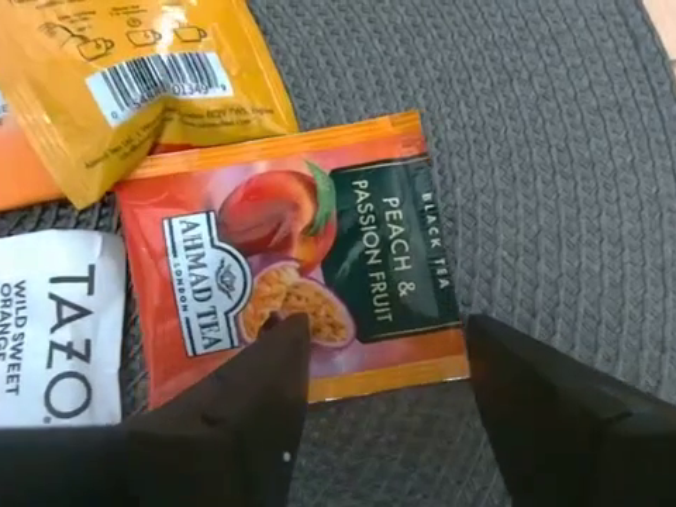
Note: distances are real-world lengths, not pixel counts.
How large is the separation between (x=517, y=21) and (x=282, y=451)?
4.78 inches

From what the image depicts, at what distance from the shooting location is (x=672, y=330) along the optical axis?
10.6 centimetres

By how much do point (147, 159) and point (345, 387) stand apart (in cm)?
7.3

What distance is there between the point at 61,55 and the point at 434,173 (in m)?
0.09

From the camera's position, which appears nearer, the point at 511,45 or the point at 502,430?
the point at 502,430

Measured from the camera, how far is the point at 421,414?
0.338 feet

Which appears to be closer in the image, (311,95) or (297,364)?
(297,364)

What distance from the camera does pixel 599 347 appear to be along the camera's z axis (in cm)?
10.6

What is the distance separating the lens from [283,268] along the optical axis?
0.350 feet

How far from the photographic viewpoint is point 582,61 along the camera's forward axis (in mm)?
120

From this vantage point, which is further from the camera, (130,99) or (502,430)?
(130,99)

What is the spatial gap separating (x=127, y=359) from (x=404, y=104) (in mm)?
92

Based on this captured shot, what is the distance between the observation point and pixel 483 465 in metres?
0.10

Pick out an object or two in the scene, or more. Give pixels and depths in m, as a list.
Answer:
- yellow sachet (130,76): 0.109 m
- white wild sweet orange sachet (2,331): 0.106 m

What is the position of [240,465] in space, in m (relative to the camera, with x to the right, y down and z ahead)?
(-0.012, 0.026, 0.056)

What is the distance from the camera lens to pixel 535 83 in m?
0.12

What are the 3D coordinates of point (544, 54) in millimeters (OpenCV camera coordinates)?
(55, -53, 121)

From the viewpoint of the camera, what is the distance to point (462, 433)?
102mm
